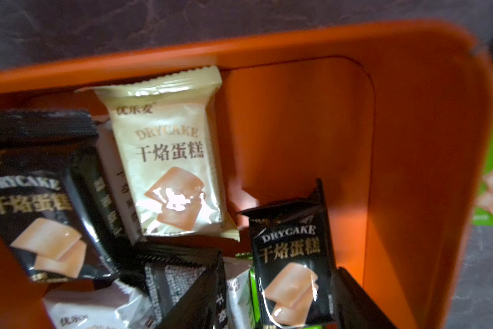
camera frame: the location of the tilted black packet at column 292, row 261 relative to the cream packet at column 172, row 150, as left/right, up/down, forward/back distances? Use cm.
right: 5.6, then down: 5.1, then forward: 0.9

is the orange storage box at column 418, row 150 within 5 cm of the gripper fingertips, measured straight-line?
No.

